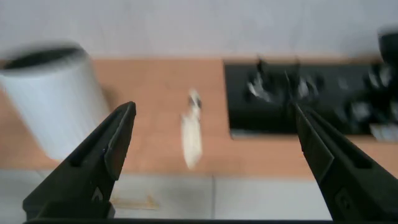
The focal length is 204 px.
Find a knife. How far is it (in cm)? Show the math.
Position in the image: (191, 134)
Edges: (180, 129), (200, 128)
Apparent size = √((200 - 180)² + (129 - 128)²) = 20 px
Physical size ≈ 4.8 cm
Distance from the camera = focal length × physical size / apparent size = 204 × 4.8 / 20 = 49.0 cm
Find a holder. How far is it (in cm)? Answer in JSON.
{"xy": [53, 99], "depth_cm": 34.6}
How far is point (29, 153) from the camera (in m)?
0.467
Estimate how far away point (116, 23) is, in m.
0.825
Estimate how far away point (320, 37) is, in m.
0.809
